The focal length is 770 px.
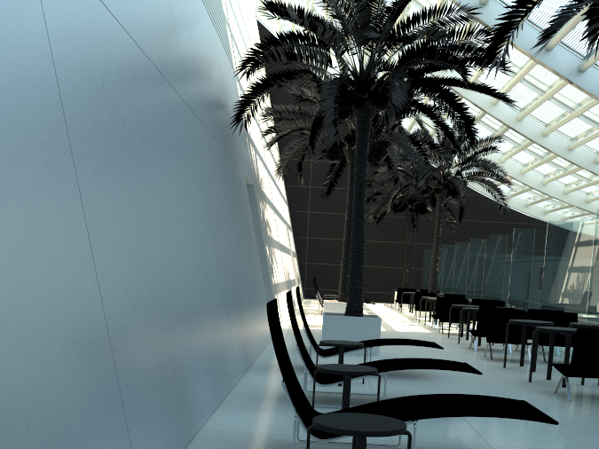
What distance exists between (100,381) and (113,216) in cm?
131

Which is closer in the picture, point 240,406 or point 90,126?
point 90,126

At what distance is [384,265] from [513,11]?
29.6 metres

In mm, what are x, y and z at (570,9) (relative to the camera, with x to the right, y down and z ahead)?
(3245, -2526, 9831)

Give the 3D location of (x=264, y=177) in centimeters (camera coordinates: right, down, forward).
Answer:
(-98, -124, 2218)

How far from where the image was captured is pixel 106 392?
4.07 m

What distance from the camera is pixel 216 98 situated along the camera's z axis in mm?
12904

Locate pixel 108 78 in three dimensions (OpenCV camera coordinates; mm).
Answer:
(-1319, -984, 5676)

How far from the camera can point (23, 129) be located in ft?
12.2

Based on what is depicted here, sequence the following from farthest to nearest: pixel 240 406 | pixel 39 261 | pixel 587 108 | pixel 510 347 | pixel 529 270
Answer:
pixel 587 108 → pixel 529 270 → pixel 510 347 → pixel 240 406 → pixel 39 261

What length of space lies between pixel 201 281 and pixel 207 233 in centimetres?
115

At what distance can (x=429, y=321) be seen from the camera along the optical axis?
23787 millimetres

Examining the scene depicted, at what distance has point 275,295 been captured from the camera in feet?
60.4

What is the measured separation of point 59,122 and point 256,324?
338 inches

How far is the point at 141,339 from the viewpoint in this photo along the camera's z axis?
5.05 meters

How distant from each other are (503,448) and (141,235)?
11.0 feet

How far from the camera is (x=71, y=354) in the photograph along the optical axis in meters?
3.67

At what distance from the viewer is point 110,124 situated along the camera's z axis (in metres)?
5.44

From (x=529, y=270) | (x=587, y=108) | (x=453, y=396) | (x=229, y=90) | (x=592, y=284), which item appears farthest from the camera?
(x=587, y=108)

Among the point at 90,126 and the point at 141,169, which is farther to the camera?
the point at 141,169

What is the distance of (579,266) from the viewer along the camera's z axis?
596 inches

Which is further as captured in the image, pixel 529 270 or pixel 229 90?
pixel 529 270

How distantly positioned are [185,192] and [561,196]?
86.3 feet
